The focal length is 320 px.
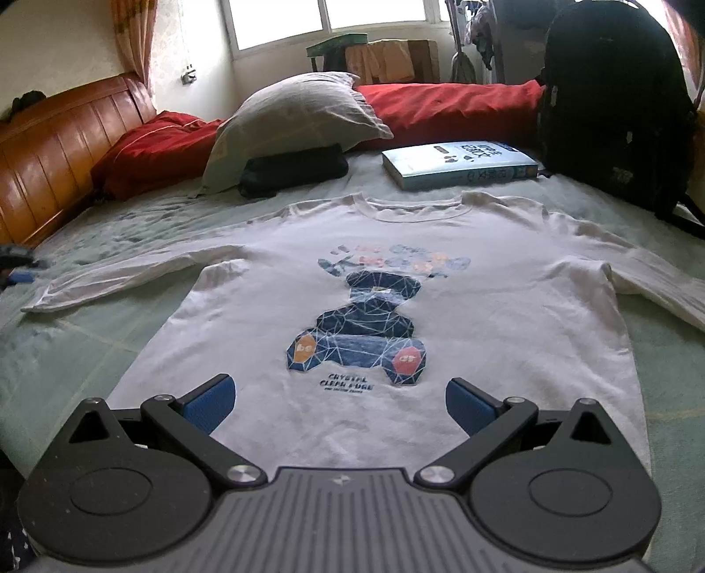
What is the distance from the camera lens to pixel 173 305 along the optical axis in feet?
1.088

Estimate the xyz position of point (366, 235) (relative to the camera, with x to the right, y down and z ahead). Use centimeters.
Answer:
(2.9, -7.8, 37.5)

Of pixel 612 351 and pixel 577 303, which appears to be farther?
pixel 577 303

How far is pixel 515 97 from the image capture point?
621 millimetres

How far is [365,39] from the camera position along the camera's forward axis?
1.389 metres

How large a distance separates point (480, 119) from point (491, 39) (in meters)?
1.115

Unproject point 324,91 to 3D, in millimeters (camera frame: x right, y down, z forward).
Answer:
(-38, -506, 672)

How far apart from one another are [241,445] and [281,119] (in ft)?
2.216

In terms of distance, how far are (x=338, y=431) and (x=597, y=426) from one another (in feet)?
0.498

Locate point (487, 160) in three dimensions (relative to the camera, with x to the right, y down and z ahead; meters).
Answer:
(0.259, -0.250, 0.498)

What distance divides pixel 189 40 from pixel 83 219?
1.654 metres

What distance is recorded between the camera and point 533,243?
304 mm

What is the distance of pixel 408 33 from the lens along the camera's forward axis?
5.452 ft

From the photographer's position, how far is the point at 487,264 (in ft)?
0.951

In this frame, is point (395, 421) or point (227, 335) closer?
point (395, 421)

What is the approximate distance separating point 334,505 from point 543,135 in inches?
28.69

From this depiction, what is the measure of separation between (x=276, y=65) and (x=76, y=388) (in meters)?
2.597

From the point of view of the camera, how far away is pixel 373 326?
260mm

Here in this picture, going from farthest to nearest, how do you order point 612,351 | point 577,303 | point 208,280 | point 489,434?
point 208,280
point 577,303
point 612,351
point 489,434

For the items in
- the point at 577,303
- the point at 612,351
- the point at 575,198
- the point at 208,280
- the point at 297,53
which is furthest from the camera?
the point at 297,53

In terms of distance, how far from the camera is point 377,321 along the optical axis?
0.862ft

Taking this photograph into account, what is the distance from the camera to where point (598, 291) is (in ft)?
0.708

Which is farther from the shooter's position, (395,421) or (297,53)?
(297,53)
